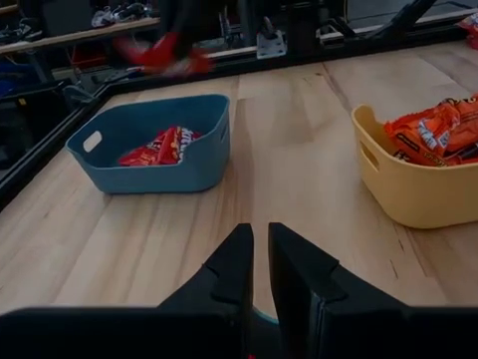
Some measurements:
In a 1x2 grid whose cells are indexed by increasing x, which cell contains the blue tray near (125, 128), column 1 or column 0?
column 0
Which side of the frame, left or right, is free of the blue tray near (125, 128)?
right
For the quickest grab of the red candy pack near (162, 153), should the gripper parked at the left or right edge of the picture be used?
left
